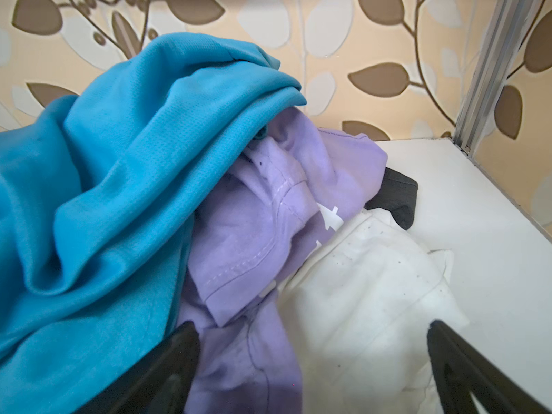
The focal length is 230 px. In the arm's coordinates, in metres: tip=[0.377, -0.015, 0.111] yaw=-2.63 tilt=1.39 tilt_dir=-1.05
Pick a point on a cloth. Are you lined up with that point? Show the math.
Cloth: at (106, 273)
Where the gripper would land if lowered vertically: (312, 409)
Error right in the picture ≈ -0.079 m
Error up in the picture ≈ 0.014 m
Picture right, in the arm's axes = (cos(yaw), sin(yaw)) = (cos(-2.63), sin(-2.63)) = (-0.872, -0.490)
Picture up, in the arm's axes = (-sin(yaw), cos(yaw)) = (0.490, -0.872)
Move = error right * picture right + error up * picture up = -0.079 * (-0.872, -0.490) + 0.014 * (0.490, -0.872) = (0.076, 0.027) m
Target = tip + move = (0.377, -0.015) + (0.076, 0.027) = (0.453, 0.012) m
Distance to move = sqrt(0.076^2 + 0.027^2) = 0.081 m
Lined up (within 0.02 m)? 0.081 >= 0.02, so no
